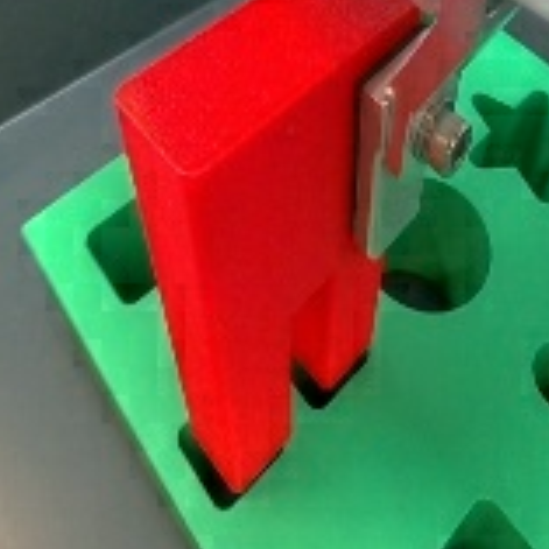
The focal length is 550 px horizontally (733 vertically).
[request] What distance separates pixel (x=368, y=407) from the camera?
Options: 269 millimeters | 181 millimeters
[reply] 181 millimeters
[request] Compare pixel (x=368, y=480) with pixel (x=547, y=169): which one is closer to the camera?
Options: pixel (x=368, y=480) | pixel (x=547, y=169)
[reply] pixel (x=368, y=480)
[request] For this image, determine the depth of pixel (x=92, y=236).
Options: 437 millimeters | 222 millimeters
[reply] 222 millimeters
